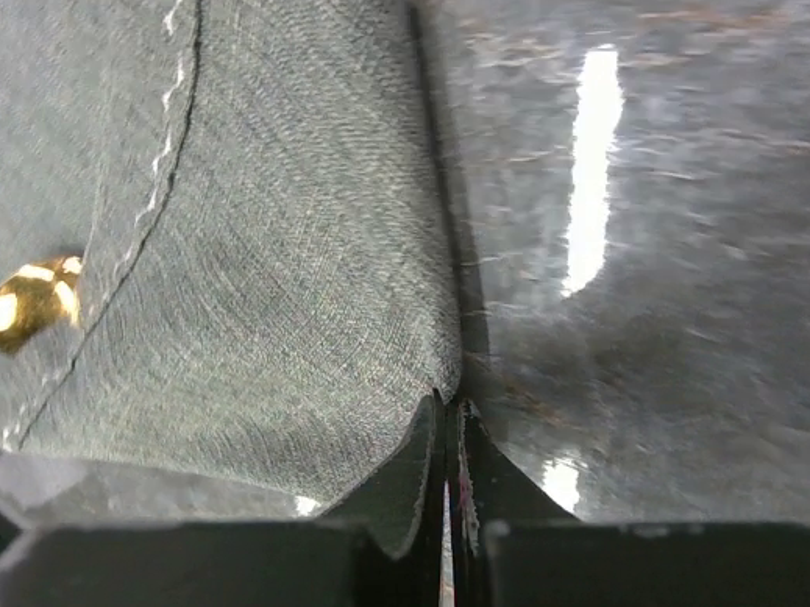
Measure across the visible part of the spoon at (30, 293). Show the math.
Physical span ≈ 2.4 cm
Edges: (20, 268), (45, 328)
Apparent span = sqrt((45 - 20)^2 + (328 - 268)^2) = 65 px
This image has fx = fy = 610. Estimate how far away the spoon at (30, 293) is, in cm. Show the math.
Distance from the camera = focal length * physical span / apparent span = 610 * 2.4 / 65 = 22.5 cm
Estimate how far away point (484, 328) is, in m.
0.138
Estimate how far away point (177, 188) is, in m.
0.172
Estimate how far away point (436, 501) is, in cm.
8.5
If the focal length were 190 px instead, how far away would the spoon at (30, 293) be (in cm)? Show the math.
Distance from the camera = focal length * physical span / apparent span = 190 * 2.4 / 65 = 7.0 cm
